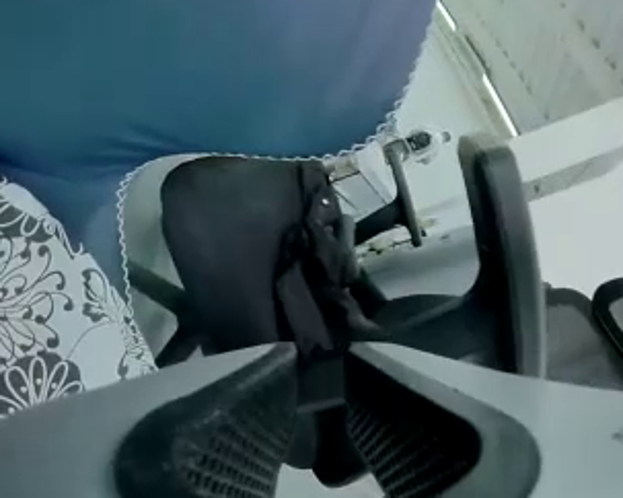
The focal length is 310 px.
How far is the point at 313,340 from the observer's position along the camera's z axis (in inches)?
15.47

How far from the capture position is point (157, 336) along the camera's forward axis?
67.7 centimetres

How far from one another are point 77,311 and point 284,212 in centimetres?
33.4

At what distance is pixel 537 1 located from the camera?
2.12m

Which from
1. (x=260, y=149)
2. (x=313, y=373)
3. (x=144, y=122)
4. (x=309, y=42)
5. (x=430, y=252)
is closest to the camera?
(x=309, y=42)

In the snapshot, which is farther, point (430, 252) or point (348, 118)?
point (430, 252)

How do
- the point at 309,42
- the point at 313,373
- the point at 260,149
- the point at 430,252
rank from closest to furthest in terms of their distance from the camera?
1. the point at 309,42
2. the point at 260,149
3. the point at 313,373
4. the point at 430,252

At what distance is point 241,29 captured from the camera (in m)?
0.12

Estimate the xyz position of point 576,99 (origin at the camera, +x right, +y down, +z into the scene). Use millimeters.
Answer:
(2656, -1377, 2289)

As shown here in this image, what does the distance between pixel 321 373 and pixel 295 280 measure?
155 millimetres

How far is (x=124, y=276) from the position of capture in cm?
25.1

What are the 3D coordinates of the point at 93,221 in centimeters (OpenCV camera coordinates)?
(-17.7, -1.8, 22.2)

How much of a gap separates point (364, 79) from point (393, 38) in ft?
0.10

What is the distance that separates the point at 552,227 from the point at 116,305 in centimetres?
284.5

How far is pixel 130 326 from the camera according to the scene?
23.8 centimetres

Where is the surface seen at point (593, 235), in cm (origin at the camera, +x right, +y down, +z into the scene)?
(224.2, -2.4, 199.2)

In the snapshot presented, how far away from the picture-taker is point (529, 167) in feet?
5.16

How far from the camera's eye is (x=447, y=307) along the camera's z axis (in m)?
0.23

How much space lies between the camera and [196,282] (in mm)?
329

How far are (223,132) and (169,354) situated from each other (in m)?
0.51

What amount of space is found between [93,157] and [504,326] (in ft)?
0.96

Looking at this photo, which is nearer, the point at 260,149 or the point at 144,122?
the point at 144,122

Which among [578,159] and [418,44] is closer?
[418,44]
